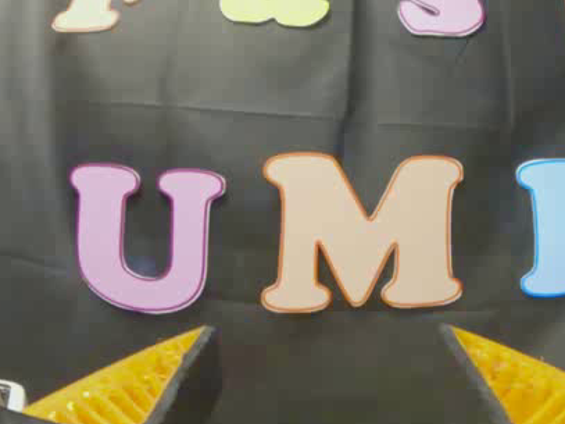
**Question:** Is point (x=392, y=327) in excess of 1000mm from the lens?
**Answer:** No

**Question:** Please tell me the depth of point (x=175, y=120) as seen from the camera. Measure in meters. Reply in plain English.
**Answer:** From the viewpoint of this photo, point (x=175, y=120) is 0.902m away.

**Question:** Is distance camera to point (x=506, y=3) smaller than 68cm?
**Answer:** No

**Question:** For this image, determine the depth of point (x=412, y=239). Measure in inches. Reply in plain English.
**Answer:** Point (x=412, y=239) sits 32.5in from the camera.

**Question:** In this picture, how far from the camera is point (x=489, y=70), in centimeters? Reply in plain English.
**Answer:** The estimated depth of point (x=489, y=70) from the camera is 86.9cm.

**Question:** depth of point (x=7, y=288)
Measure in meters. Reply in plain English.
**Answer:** Relative to the camera, point (x=7, y=288) sits at a depth of 0.860m.

